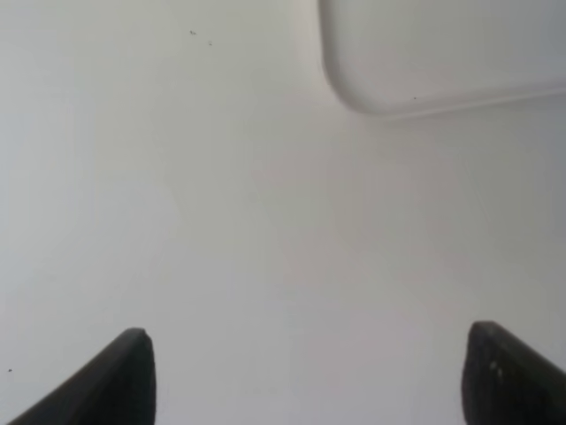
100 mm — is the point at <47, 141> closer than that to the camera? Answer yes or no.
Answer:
No
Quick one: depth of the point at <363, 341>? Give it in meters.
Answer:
0.310
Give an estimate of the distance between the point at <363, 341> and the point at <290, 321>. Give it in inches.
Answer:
1.8
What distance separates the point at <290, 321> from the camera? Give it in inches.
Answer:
11.7
